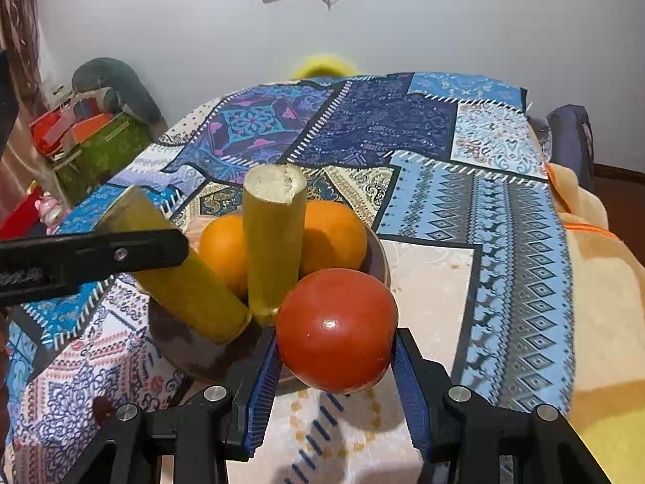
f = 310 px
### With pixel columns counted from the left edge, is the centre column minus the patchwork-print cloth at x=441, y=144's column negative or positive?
negative

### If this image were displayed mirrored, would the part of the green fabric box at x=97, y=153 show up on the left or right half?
right

